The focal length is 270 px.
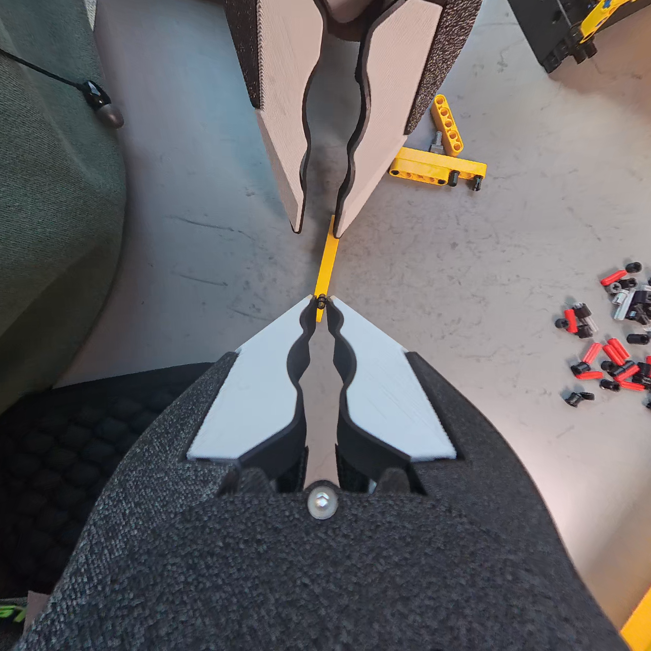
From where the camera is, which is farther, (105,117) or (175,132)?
(175,132)

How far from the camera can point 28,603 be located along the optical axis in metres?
0.18

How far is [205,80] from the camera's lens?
0.18m

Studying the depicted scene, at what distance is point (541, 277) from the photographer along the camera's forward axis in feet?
0.63

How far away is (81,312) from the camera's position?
0.17m

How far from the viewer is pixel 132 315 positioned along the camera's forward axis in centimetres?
18.3

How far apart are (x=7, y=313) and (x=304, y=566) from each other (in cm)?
17.1

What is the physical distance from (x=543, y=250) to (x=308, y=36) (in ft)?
0.62

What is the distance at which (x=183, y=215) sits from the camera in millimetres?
184

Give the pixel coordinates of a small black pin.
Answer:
(321, 301)

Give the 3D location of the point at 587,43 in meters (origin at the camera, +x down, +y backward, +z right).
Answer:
(-0.180, -0.174, 0.167)

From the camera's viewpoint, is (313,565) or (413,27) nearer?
(313,565)

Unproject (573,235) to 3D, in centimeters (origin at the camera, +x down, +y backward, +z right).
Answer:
(-6.3, -19.1, 17.3)

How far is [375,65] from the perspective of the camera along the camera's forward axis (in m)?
0.11

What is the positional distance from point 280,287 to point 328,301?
0.06 metres

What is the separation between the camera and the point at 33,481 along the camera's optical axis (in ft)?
0.53

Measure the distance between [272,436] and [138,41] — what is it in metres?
0.27
